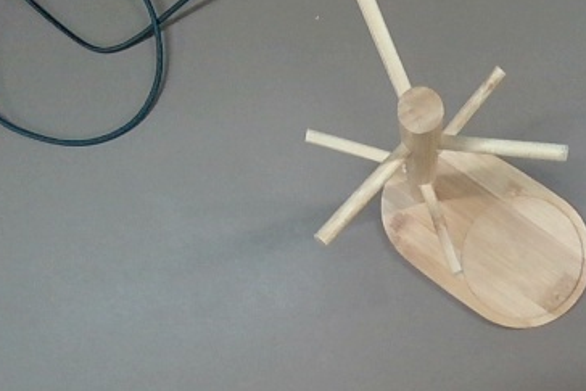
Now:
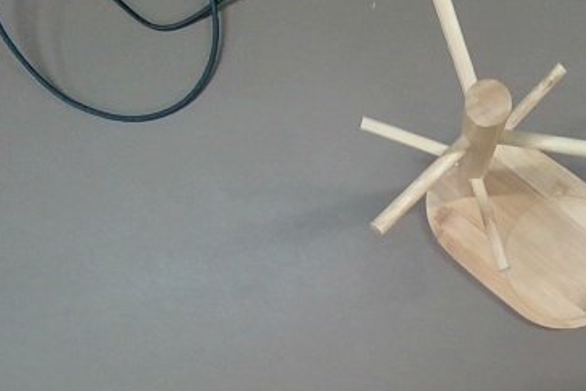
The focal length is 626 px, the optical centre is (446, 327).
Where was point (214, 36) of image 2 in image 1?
[159, 56]
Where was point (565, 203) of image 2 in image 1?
[519, 203]
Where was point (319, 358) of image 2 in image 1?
[284, 371]
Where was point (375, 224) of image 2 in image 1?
[319, 236]
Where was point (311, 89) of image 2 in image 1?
[260, 104]
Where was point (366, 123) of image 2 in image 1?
[310, 135]
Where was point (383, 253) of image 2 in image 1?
[342, 263]
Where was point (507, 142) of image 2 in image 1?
[448, 147]
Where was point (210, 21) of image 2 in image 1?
[153, 41]
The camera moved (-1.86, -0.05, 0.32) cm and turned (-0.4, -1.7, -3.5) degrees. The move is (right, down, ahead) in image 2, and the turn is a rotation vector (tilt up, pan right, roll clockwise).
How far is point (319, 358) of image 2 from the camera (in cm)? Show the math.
Match in image 1: (284, 371)
Lens distortion: small
Corrected for the turn = (284, 371) rotated by (0.4, 1.7, 3.5) degrees = (301, 357)
Disparity in x = 301 - 319 = -18 px
Pixels from centre = 301 - 446 = -145 px
Depth = (focal length · move right - pixels from centre · move ahead) / disparity = (626 · (-1.86) - (-145) · 0.32) / (-18) = (-1164.36 - (-46.4)) / (-18) = -1117.96 / (-18) = 62.1 cm
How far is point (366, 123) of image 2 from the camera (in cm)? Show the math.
Match in image 1: (310, 135)
Lens distortion: small
Corrected for the turn = (310, 135) rotated by (0.4, 1.7, 3.5) degrees = (341, 124)
Disparity in x = 341 - 366 = -25 px
Pixels from centre = 341 - 446 = -105 px
Depth = (focal length · move right - pixels from centre · move ahead) / disparity = (626 · (-1.86) - (-105) · 0.32) / (-25) = (-1164.36 - (-33.6)) / (-25) = -1130.76 / (-25) = 45.2 cm
